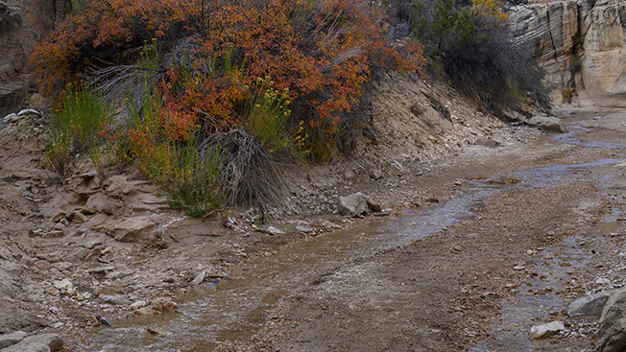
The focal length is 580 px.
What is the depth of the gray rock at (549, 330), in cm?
371.9
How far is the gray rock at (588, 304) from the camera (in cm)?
382.4
